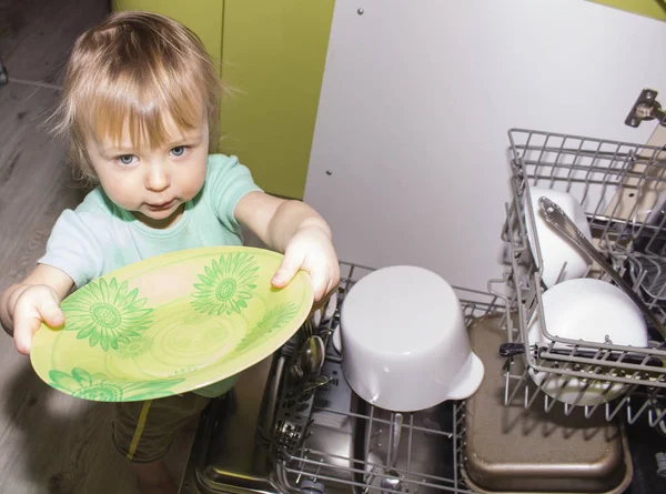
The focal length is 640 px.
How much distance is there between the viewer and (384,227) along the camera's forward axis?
1193mm

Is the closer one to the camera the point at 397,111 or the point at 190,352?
the point at 190,352

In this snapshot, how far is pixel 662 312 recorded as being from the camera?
816mm

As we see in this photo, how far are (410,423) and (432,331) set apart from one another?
168 mm

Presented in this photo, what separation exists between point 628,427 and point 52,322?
70 centimetres

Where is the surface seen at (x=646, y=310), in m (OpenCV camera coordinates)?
(0.36, 0.07, 0.73)

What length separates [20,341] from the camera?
0.59 m

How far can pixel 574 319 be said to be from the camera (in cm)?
73

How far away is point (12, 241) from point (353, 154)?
79 cm

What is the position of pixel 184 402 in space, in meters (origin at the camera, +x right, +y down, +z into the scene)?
(-0.21, 0.22, 0.91)

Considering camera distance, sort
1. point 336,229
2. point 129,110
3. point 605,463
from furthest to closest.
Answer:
point 336,229 → point 605,463 → point 129,110

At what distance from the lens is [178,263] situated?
708 mm

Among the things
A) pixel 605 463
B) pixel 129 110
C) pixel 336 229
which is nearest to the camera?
pixel 129 110

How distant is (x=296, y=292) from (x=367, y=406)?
387mm

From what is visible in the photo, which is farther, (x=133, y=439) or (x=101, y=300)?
(x=133, y=439)

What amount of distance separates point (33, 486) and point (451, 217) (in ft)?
2.74

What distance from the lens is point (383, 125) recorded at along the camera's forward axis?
3.44ft

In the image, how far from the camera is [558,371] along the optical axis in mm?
610

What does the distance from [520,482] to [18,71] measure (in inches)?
64.4

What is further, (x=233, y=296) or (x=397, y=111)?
(x=397, y=111)

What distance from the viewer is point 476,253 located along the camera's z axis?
1177 millimetres

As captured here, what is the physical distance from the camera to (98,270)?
783 millimetres

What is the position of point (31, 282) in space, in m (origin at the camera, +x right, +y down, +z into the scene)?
(-0.33, 0.04, 0.69)
